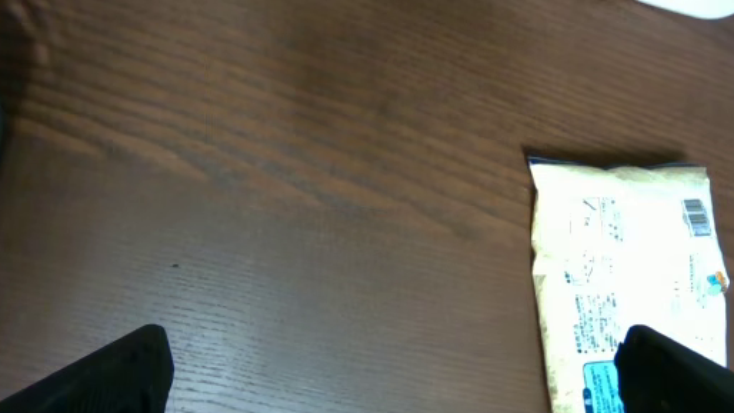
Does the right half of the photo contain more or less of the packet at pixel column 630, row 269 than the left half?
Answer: more
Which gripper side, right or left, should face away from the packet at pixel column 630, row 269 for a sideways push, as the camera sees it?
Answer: left
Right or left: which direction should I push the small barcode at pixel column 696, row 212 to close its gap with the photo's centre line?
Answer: left
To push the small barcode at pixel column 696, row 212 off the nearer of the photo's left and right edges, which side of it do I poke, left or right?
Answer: left
